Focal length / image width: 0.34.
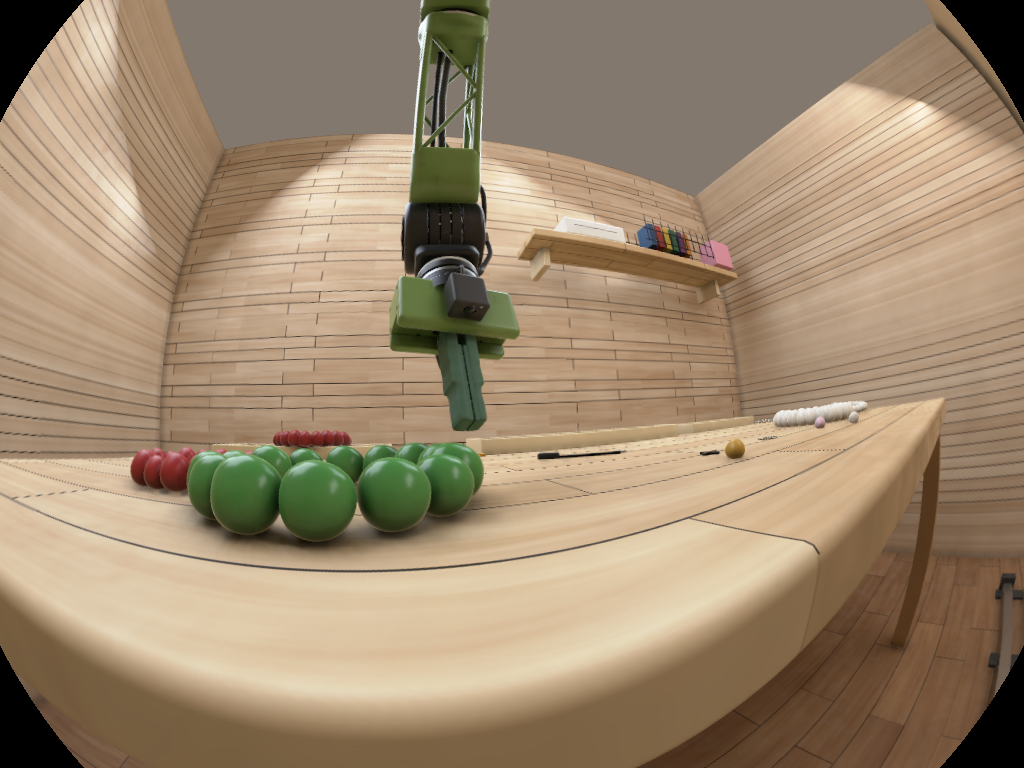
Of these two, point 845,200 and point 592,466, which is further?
point 845,200

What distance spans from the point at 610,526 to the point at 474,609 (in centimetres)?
8.7

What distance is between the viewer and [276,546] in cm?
11.0

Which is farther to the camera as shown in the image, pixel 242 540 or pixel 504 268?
pixel 504 268

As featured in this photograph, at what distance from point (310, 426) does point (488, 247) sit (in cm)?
118.9

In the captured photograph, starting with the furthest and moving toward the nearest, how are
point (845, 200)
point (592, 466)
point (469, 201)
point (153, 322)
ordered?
1. point (845, 200)
2. point (153, 322)
3. point (592, 466)
4. point (469, 201)

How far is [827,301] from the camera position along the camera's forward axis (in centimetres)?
124.6

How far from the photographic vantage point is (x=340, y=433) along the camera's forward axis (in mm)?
645

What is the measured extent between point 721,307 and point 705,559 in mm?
2369

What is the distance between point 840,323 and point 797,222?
0.630 m

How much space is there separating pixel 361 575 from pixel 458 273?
9.68 inches

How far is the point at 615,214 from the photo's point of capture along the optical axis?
1815 mm

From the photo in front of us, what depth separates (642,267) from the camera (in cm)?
153.9

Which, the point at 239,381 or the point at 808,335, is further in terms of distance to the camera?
the point at 808,335

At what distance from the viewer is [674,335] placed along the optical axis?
1795 mm

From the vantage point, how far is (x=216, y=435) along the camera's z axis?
108.0cm

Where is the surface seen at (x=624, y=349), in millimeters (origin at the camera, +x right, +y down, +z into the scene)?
(566, -173, 1676)

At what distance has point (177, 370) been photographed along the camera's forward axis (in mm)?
1045

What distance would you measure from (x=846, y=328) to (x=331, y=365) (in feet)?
7.967

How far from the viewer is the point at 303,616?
6.2cm

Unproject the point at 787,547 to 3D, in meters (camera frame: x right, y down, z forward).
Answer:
(0.089, 0.053, 0.079)

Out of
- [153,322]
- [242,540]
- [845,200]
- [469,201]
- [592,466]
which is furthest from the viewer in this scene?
[845,200]

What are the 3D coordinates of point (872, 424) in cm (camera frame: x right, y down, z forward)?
(53.9, 6.1, 31.4)
